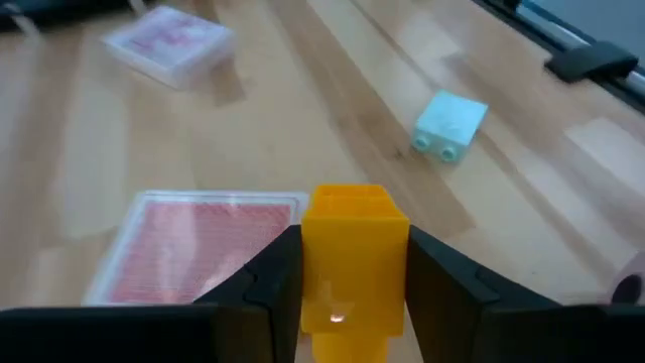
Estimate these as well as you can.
Which way would you flick the yellow brick at (351, 264), left or right from the camera's view, to shrink its gap to the pale teal brick at (449, 125)?
right
Comparing closeness to the camera, which of these claims is accurate: the pale teal brick at (449, 125) is nearer or the yellow brick at (351, 264) is nearer?
the yellow brick is nearer
If I'm facing the camera, should I look to my right or left of the yellow brick at (351, 264) to find the red-patterned card at (197, 247)?
right
Which way, right or left, should the red-patterned card at (197, 247) be pushed, as seen from the camera, to bring it to the middle of the picture?
right
Sorting objects by depth in ascending order, with depth measured from the camera, which comes last, the yellow brick at (351, 264) or the pale teal brick at (449, 125)?
the pale teal brick
If I push the pale teal brick at (449, 125) from its left side, will it move away from the centre or toward the centre of the photo?
away from the centre
